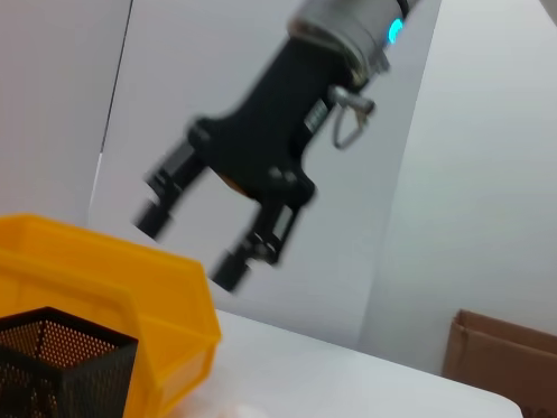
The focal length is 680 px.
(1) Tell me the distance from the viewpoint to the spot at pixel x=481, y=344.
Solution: about 2468 millimetres
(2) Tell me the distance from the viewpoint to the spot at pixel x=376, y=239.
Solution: about 891 millimetres
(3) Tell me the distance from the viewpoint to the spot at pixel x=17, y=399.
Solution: about 366 millimetres
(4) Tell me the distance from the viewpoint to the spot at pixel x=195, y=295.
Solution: about 606 millimetres
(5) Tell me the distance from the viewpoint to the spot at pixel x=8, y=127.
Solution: about 730 millimetres
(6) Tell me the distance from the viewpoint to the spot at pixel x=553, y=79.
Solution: about 2558 millimetres
